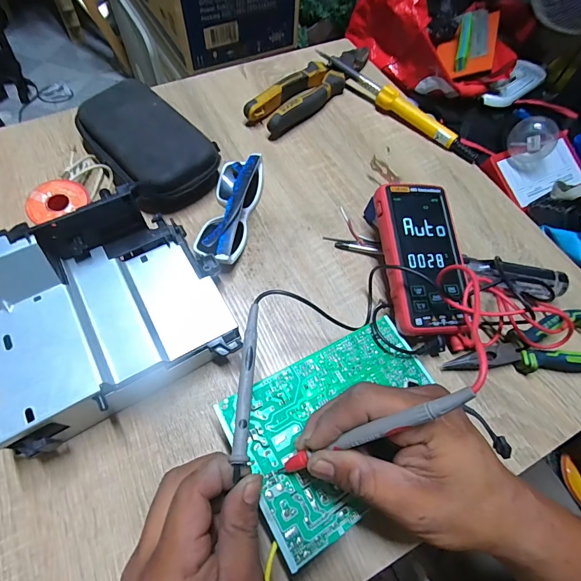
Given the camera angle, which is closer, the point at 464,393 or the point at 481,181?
the point at 464,393

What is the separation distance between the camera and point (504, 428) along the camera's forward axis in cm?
31.1

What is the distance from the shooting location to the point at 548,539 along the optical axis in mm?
214

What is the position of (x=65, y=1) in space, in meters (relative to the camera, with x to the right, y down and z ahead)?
(-0.979, -1.256, 1.569)

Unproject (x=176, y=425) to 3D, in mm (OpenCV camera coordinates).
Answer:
(-95, 112, 300)

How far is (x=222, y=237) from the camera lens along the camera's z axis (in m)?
0.350

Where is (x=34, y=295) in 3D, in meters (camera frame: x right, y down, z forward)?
(-0.197, 0.004, 0.277)

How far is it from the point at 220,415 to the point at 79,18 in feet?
6.737

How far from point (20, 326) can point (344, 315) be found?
10.49 inches

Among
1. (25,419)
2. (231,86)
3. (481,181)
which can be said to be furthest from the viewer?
(231,86)

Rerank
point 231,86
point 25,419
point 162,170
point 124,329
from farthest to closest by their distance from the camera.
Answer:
point 231,86
point 162,170
point 124,329
point 25,419

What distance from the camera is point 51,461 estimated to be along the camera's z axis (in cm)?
28.3

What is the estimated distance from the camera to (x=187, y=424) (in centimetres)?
30.0

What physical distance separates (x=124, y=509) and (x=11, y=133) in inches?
18.06

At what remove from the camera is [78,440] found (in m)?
0.291

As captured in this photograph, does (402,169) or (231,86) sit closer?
(402,169)

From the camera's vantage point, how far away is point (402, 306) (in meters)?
0.321

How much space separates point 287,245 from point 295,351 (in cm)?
11.7

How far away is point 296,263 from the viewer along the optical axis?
0.378m

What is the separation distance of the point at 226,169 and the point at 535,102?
0.846m

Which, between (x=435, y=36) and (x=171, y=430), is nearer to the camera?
(x=171, y=430)

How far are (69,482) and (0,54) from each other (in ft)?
6.006

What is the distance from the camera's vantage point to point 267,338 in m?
0.338
